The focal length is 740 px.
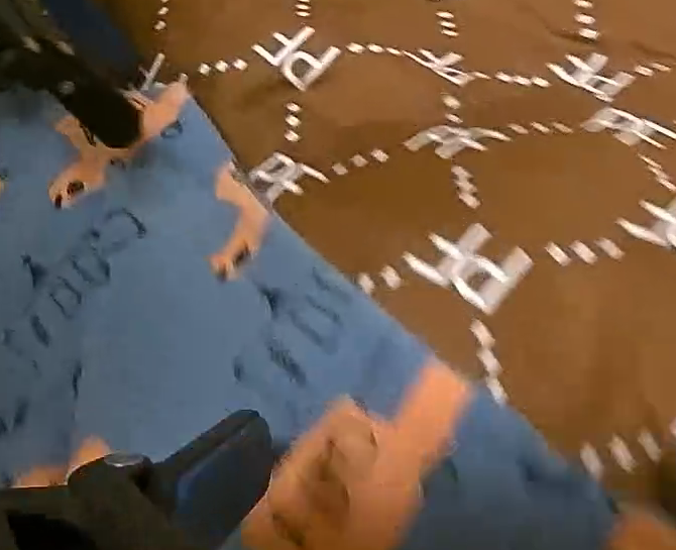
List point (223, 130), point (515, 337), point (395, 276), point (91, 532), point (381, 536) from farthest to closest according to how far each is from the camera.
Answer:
point (223, 130) > point (395, 276) > point (515, 337) > point (381, 536) > point (91, 532)

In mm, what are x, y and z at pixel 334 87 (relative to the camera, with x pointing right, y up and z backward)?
(-3, 85, -340)

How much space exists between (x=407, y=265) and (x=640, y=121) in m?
0.131

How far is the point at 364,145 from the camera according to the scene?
315 millimetres

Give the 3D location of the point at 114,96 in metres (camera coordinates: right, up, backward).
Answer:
(-0.085, 0.065, -0.269)

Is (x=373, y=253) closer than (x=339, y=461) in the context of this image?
No

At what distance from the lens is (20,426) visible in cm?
24.4

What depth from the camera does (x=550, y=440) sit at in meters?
0.205

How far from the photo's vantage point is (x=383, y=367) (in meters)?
0.222

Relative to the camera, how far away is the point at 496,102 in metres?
0.334

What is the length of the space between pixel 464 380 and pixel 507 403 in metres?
0.016

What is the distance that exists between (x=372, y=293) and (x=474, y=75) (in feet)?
0.499

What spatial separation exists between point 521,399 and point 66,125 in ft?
0.754

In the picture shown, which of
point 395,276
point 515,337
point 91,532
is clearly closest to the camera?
point 91,532

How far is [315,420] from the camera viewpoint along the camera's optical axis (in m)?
0.220

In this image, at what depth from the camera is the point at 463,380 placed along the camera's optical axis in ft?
0.686

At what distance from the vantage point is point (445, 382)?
8.43 inches

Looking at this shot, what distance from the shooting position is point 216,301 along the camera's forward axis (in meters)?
0.255

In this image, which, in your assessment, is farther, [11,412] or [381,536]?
[11,412]

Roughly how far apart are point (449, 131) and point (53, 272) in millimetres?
171

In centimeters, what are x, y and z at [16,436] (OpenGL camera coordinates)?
(-11.3, -5.5, -24.1)

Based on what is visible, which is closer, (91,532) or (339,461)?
(91,532)
